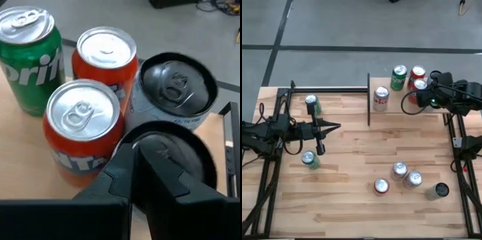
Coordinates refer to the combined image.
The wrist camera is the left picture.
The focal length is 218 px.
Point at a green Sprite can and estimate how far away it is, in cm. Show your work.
Pixel: (27, 56)
Edges: (3, 71), (62, 47)
Span in the image = √((62 - 3)² + (71 - 47)²) = 64 px
Physical span ≈ 6.2 cm
Depth = focal length · physical span / span in the image = 218 · 6.2 / 64 = 21.1 cm
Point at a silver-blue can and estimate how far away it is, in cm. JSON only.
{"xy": [175, 87], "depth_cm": 14.0}
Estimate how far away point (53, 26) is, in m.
0.202
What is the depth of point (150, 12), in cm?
211.1
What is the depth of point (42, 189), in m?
0.245
